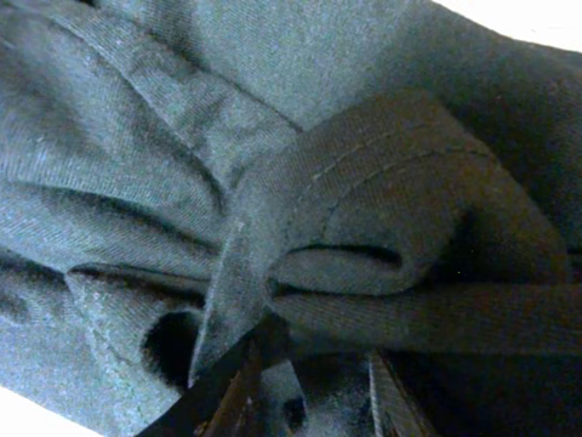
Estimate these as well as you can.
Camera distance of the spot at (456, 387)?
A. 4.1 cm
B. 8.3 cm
B
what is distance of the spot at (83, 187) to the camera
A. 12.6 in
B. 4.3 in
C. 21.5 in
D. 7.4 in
B
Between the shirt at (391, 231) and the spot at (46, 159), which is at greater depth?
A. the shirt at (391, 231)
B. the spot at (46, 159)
B
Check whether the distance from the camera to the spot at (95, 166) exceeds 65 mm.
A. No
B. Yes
B
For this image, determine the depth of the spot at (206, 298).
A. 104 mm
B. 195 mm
A
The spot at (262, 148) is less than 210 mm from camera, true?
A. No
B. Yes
B
